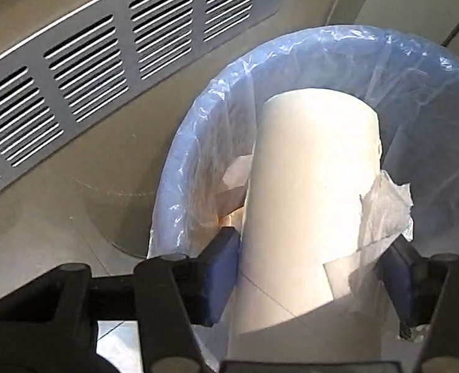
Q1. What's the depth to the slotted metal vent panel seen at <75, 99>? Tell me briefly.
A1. The camera is 7 inches from the slotted metal vent panel seen at <75, 99>.

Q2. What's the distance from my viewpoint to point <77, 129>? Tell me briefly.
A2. Point <77, 129> sits about 8 inches away.

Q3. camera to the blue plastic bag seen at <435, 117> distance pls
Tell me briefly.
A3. Close to 12 inches.

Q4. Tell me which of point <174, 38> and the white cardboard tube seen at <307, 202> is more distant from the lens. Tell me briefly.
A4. Point <174, 38> is more distant.

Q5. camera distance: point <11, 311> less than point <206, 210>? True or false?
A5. True.

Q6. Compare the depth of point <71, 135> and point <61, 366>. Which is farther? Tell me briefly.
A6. Point <71, 135> is the farther one.

